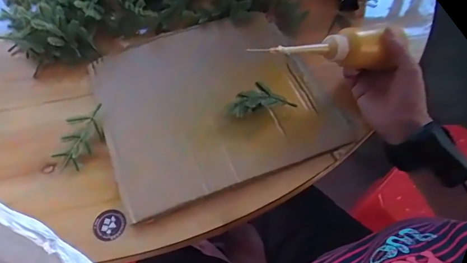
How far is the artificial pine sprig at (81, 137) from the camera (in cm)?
46.0
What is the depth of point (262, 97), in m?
0.46
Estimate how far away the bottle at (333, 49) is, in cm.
42.5
